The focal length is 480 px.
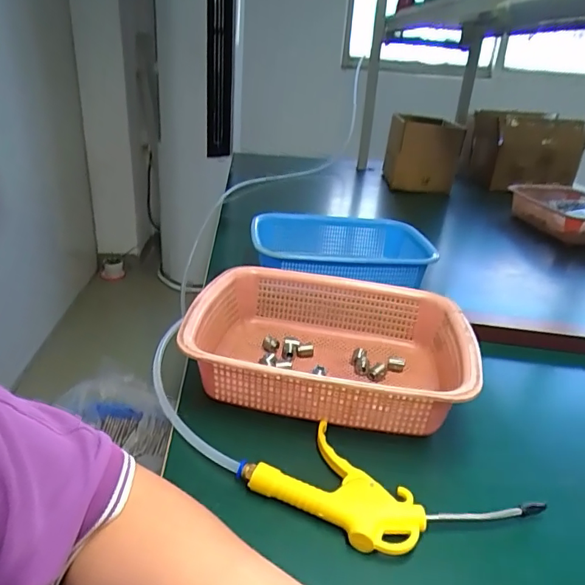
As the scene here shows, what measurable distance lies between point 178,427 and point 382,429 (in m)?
0.194

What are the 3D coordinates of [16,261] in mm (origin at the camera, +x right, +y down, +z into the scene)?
(-1009, -115, 1762)

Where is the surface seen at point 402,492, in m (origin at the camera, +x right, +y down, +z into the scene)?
(0.090, 0.164, 0.395)

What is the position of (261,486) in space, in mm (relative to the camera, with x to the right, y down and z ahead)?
(-25, 157, 391)

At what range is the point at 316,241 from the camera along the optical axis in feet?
3.105

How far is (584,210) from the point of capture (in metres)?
1.057

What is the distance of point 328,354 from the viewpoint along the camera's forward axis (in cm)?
59.5

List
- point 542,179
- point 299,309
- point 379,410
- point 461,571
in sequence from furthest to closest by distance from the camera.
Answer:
point 542,179, point 299,309, point 379,410, point 461,571

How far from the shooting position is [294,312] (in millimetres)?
652

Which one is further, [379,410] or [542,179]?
[542,179]

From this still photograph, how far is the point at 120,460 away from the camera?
32.7 cm

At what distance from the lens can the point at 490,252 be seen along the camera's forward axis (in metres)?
1.191

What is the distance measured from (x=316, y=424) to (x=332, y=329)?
177 mm

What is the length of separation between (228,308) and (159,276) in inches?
91.43

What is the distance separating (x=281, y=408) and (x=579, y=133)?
3.979 ft

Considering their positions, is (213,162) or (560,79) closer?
(560,79)

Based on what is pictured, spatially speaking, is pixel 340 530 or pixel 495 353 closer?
pixel 340 530

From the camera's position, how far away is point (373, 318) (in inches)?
24.77

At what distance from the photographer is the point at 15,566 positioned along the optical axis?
0.242 meters

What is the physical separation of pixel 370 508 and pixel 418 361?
251mm

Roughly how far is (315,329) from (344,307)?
0.159 feet

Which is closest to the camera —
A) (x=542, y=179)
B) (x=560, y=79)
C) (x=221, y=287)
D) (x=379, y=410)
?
(x=379, y=410)

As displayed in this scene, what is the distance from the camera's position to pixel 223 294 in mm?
587
